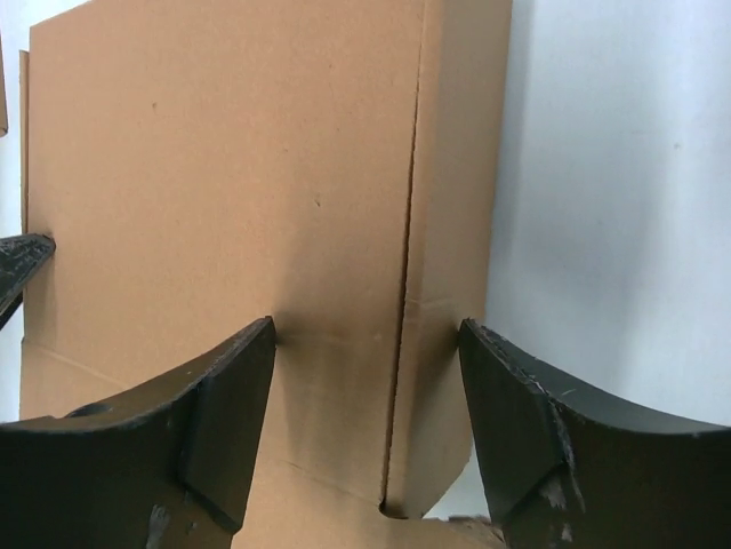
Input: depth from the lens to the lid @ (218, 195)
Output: Approx. 16.8 cm.
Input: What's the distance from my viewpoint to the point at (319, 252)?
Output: Approx. 14.1 cm.
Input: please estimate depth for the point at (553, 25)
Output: Approx. 16.4 cm.
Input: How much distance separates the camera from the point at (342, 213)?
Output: Approx. 13.6 cm.
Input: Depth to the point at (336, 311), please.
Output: Approx. 13.8 cm.
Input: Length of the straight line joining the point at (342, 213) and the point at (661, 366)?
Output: Approx. 11.9 cm.
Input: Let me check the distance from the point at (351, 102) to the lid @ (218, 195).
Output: Approx. 6.6 cm.
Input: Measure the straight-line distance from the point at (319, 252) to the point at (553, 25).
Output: Approx. 12.1 cm.
